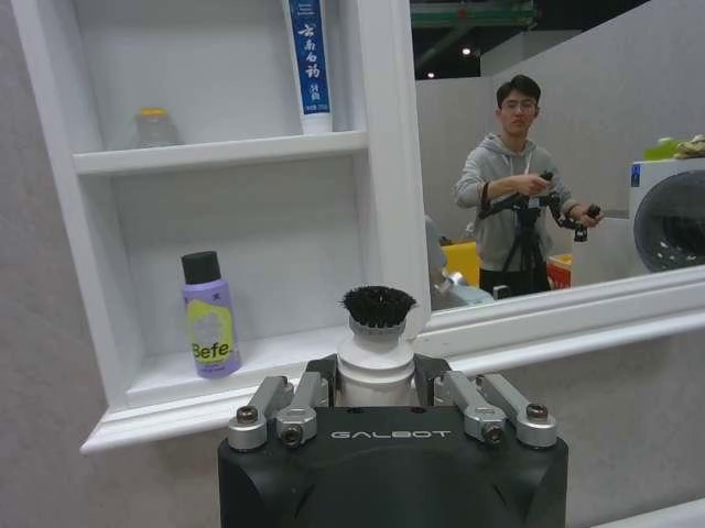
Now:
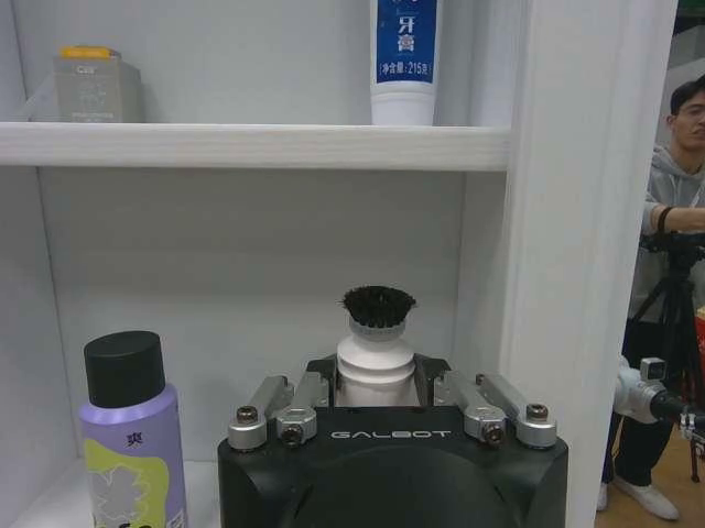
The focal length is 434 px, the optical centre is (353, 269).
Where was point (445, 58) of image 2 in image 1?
[332, 99]
